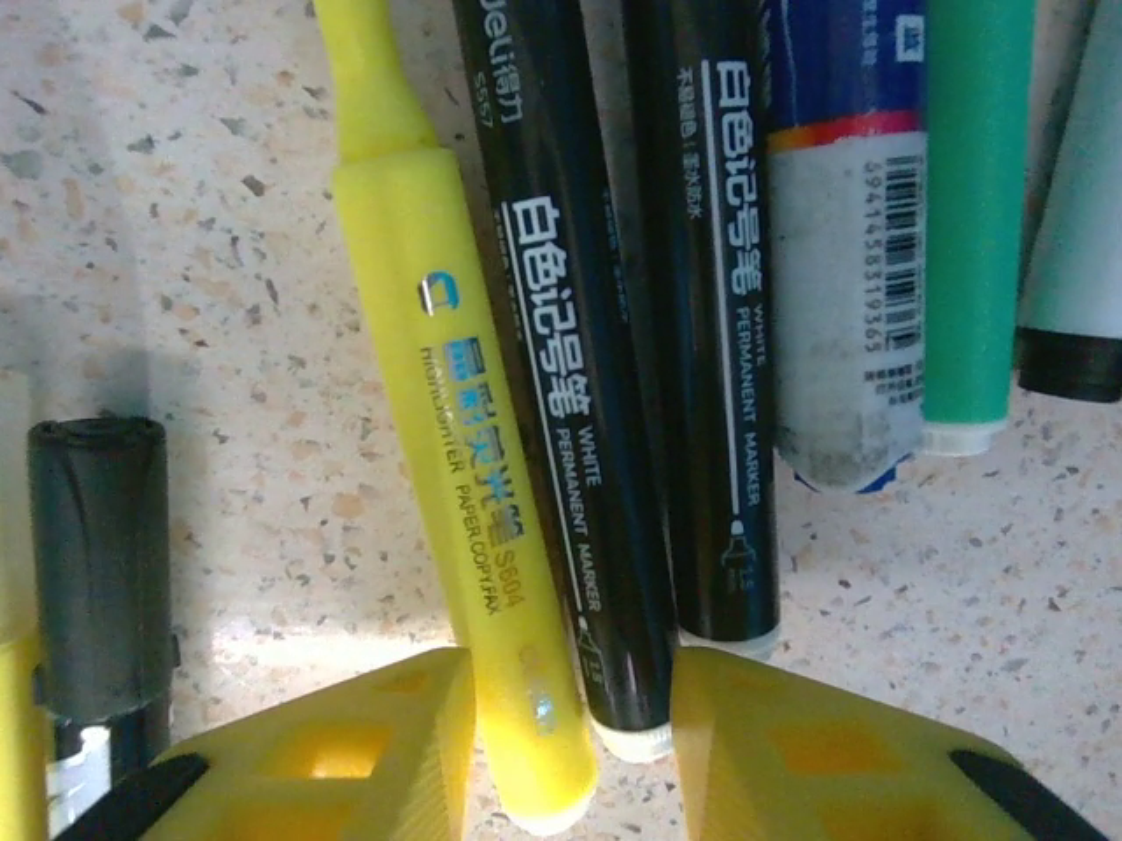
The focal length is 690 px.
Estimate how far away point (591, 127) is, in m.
0.079
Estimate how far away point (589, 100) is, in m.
0.079
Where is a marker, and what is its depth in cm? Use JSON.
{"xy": [523, 44], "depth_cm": 7.5}
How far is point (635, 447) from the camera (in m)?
0.089
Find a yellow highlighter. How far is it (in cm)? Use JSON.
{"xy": [398, 188], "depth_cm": 7.6}
